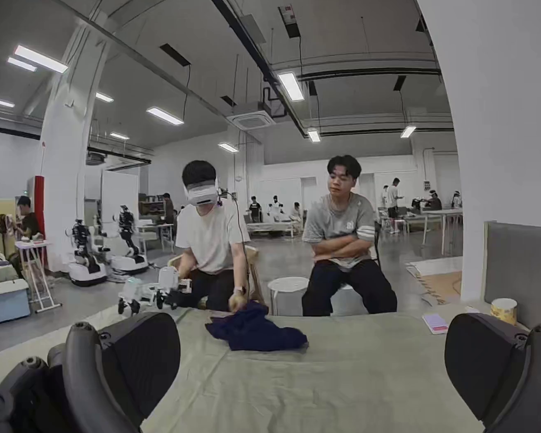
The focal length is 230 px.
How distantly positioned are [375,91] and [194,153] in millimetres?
7995

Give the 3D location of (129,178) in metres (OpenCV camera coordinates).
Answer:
(-3.437, -0.861, 5.058)

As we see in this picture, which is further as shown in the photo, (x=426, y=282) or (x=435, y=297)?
(x=426, y=282)

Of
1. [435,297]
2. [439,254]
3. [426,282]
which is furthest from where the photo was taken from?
[439,254]

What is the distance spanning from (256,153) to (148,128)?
17.588 feet

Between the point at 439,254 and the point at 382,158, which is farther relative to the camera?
the point at 382,158

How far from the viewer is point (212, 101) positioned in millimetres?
8226

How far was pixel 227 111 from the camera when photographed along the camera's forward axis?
9317 millimetres

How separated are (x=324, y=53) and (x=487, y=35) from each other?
6.116 metres

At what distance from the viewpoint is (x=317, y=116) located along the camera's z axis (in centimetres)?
913.3

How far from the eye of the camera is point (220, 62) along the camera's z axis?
5.789 m

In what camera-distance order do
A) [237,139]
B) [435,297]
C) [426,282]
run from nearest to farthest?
1. [435,297]
2. [426,282]
3. [237,139]

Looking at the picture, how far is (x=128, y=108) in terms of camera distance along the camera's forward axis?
759.1 centimetres

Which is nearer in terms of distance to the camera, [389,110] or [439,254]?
[439,254]

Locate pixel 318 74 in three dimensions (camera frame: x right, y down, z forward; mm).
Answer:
(889, -2929, 4180)

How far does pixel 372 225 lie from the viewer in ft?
4.517

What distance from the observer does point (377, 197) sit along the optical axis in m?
7.951

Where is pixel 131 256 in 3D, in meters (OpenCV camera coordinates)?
(-2.458, 0.705, 3.671)

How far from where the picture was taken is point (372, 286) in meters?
1.193

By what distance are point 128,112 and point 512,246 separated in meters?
10.830

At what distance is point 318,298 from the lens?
1.261 meters

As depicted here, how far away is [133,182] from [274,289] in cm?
516.8

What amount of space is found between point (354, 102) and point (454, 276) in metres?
8.017
